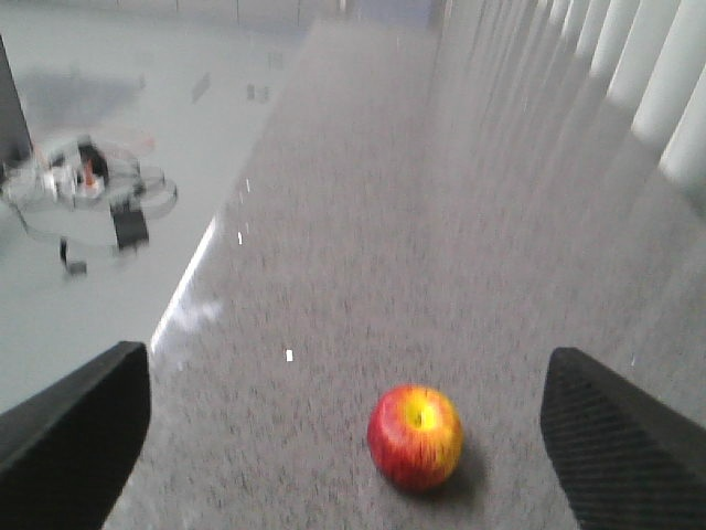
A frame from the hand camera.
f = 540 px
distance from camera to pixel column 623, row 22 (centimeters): 114.9
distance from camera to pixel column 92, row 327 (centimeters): 160.6
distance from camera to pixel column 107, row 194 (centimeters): 212.0
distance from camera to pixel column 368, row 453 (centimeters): 44.5
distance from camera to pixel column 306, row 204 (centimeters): 71.5
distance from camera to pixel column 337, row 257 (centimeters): 63.4
